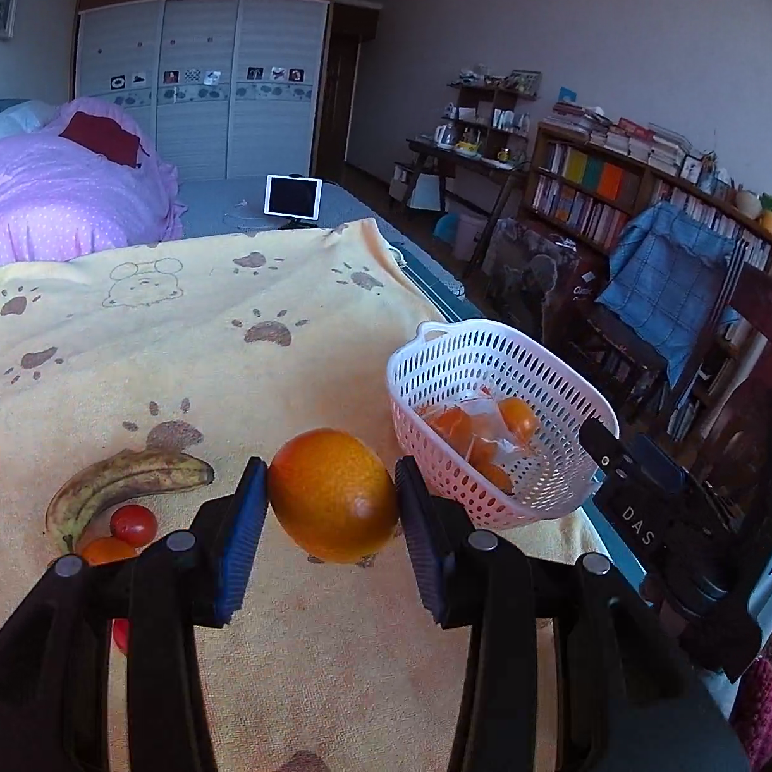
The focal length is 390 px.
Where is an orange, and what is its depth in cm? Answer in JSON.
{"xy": [333, 502], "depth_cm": 10.2}
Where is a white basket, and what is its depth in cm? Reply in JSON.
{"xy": [477, 353], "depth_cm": 33.6}
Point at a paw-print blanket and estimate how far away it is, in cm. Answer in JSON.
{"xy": [220, 348], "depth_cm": 35.1}
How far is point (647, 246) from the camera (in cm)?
118.1
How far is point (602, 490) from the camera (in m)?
0.14
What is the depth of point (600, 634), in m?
0.04
